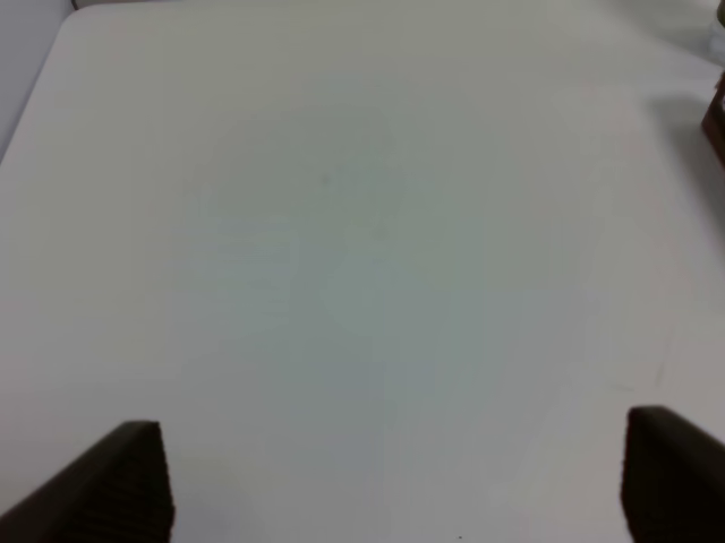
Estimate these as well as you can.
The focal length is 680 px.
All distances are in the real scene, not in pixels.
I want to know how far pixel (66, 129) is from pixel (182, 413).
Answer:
0.258 m
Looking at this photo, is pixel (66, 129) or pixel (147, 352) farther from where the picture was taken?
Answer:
Pixel (66, 129)
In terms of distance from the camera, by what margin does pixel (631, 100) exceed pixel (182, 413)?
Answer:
0.167 m
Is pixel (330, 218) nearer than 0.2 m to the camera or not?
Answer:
Nope
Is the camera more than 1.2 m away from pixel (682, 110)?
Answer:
Nope
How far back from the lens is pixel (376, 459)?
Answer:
0.347 m
